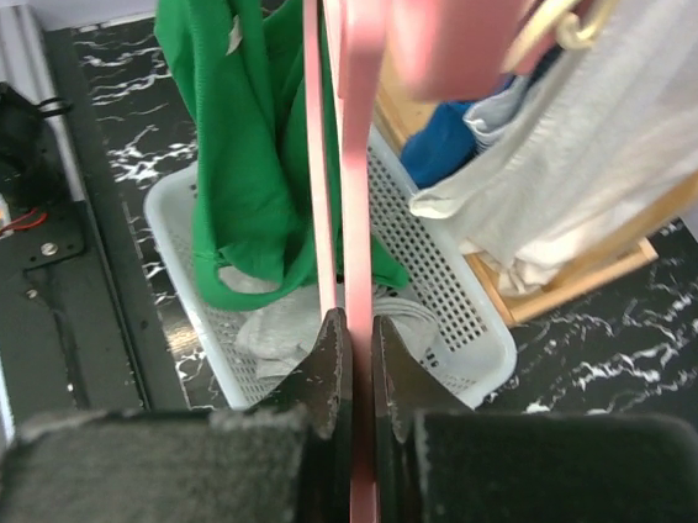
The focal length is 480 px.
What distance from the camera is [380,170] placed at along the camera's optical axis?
0.554m

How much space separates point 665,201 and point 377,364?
0.398 metres

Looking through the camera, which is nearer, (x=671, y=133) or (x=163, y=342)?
(x=671, y=133)

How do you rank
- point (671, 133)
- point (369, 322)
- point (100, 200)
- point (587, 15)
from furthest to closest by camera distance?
point (100, 200)
point (671, 133)
point (587, 15)
point (369, 322)

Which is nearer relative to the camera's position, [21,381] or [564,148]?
[564,148]

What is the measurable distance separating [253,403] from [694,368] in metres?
0.696

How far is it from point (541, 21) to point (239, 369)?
38.5cm

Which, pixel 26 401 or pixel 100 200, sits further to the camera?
pixel 100 200

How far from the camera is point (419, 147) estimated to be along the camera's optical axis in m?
0.498

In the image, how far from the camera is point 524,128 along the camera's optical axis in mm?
328

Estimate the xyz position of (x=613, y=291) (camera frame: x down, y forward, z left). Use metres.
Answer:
(0.040, 0.620, -0.350)

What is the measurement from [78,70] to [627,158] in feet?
2.280

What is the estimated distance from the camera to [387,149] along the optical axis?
0.544 meters

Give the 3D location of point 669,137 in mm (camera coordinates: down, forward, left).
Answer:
(-110, 409, -283)

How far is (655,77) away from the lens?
10.95 inches

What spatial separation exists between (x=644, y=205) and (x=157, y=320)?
0.553 meters

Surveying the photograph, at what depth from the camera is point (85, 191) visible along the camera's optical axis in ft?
1.998

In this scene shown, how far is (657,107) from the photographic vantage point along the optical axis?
36.0 centimetres

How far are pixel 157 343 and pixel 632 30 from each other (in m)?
0.523

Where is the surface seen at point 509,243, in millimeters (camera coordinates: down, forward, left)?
(-18, 472, -160)

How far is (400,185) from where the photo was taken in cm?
53.3

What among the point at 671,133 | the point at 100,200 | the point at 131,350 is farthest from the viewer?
the point at 100,200

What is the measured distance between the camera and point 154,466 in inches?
1.26
